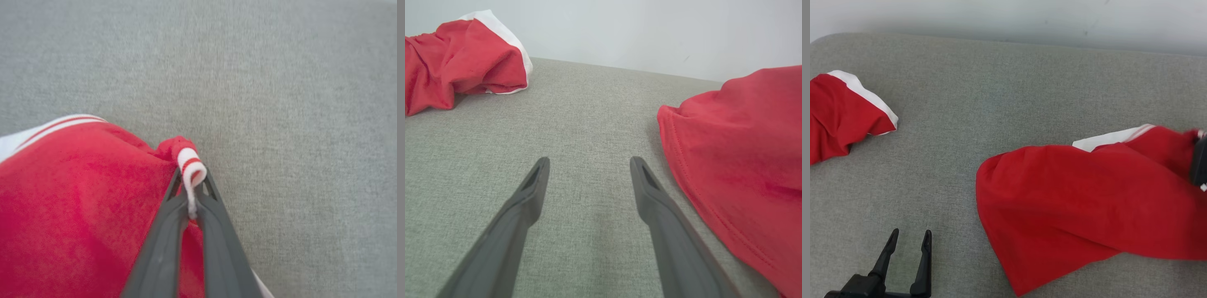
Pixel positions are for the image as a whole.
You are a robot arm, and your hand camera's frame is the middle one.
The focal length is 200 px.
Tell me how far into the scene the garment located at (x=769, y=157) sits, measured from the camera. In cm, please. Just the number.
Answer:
16.4
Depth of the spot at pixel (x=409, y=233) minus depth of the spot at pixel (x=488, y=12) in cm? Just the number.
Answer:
-11.1
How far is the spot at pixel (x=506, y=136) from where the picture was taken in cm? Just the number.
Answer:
20.2
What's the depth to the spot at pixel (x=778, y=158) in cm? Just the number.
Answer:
16.0
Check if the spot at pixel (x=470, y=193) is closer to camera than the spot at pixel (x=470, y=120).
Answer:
Yep.
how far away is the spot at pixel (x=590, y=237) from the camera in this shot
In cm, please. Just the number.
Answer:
14.7
